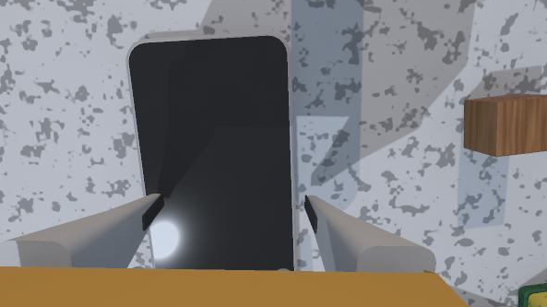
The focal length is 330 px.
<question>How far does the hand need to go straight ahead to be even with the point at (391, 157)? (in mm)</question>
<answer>~14 millimeters</answer>
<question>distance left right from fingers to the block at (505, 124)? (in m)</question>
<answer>0.119 meters to the right</answer>
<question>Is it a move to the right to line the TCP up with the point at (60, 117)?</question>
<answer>No</answer>
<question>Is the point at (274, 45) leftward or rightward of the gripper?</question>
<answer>Right</answer>
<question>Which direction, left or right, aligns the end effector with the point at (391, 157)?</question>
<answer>Right</answer>
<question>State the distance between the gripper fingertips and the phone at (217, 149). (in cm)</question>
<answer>~2.6 centimeters</answer>
